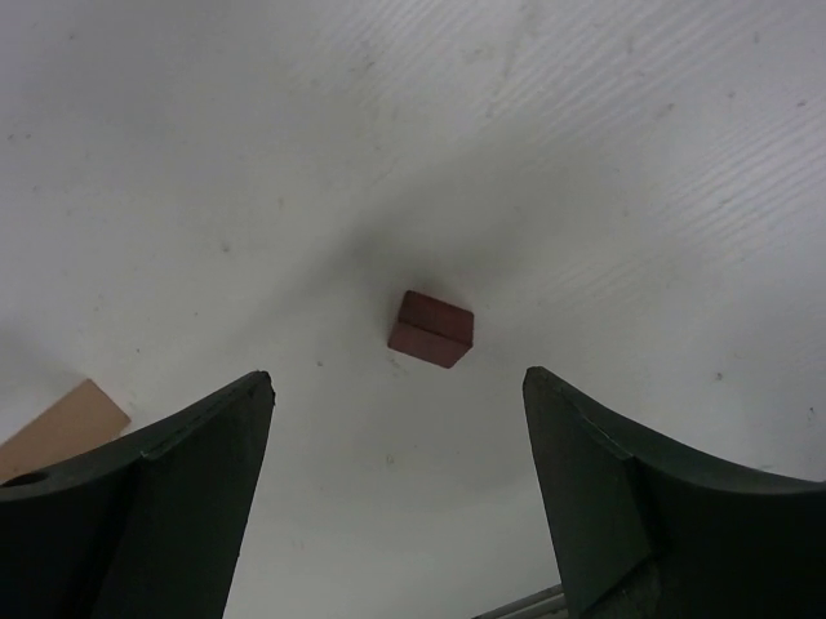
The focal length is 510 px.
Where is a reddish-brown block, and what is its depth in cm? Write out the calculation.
Pixel: (431, 329)
Edges: (397, 318), (472, 344)
Size in pixels = √((472 − 397)² + (344 − 318)²) = 79 px
Physical size ≈ 2.9 cm
Distance = focal length × physical size / size in pixels = 510 × 2.9 / 79 = 18.7 cm
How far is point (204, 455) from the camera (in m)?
0.101
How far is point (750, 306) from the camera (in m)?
0.194
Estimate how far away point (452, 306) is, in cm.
20.5
